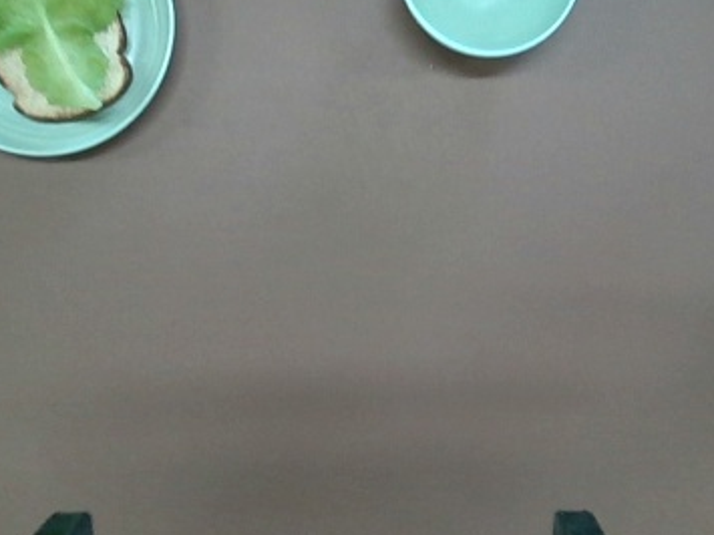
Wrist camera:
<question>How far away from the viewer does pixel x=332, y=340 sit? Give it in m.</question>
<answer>0.62</answer>
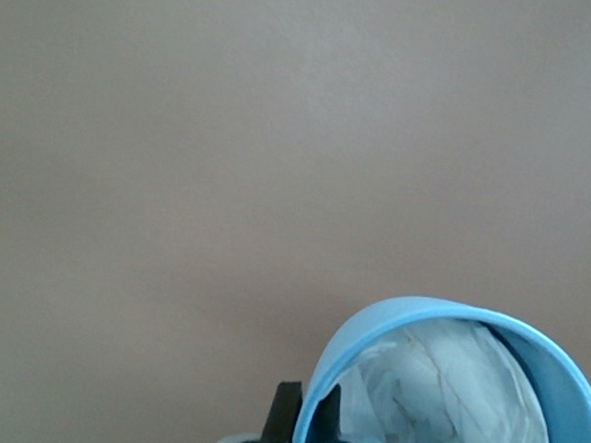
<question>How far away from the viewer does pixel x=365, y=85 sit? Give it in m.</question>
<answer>0.44</answer>
